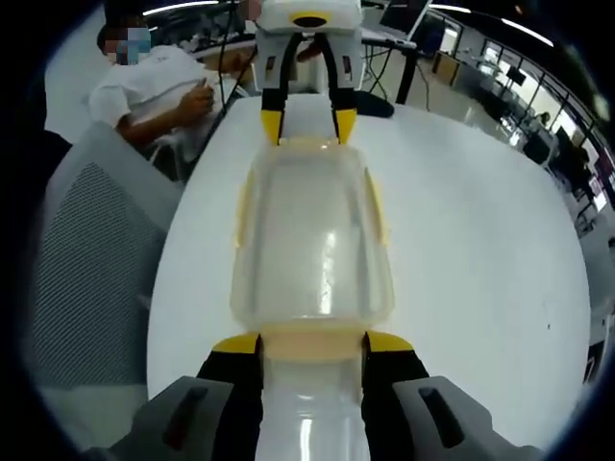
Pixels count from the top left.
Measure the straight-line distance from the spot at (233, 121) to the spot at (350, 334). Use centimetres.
roughly 37.0 centimetres

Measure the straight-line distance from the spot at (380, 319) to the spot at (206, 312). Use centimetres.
roughly 16.3 centimetres

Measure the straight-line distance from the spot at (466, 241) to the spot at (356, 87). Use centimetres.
roughly 22.2 centimetres

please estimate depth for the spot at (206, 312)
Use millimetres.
The spot at (206, 312) sits about 168 millimetres away.

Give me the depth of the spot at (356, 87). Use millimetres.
Depth: 154 millimetres.

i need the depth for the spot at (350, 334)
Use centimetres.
The camera is 10.9 centimetres from the spot at (350, 334).

